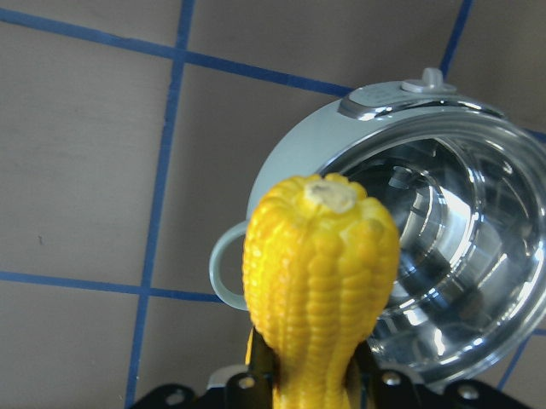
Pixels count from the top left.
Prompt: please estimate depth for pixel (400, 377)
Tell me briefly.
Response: Approximately 11.3 centimeters.

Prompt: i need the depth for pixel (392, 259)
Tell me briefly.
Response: 11.7 centimeters or so.

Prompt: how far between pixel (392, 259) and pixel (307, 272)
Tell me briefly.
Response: Around 2.7 centimeters.

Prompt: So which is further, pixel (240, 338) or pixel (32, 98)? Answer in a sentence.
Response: My answer is pixel (240, 338).

